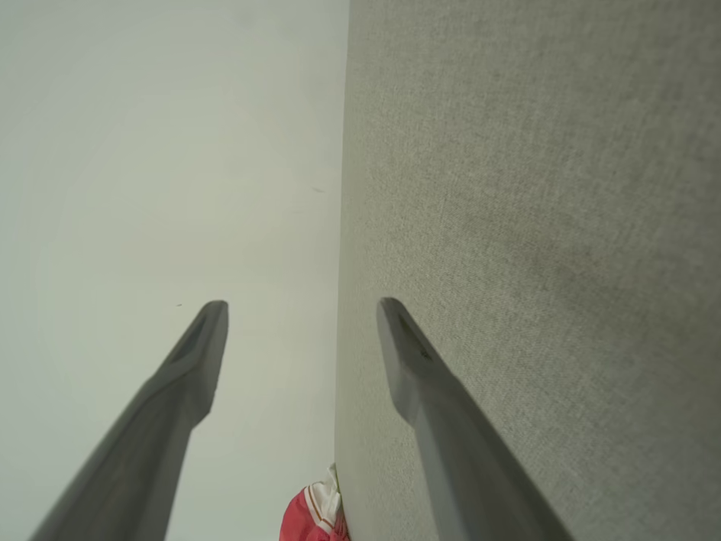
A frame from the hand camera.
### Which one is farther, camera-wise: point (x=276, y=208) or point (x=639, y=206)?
point (x=276, y=208)

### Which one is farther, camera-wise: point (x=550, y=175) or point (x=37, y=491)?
point (x=37, y=491)

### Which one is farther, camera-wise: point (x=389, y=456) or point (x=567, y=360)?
point (x=389, y=456)

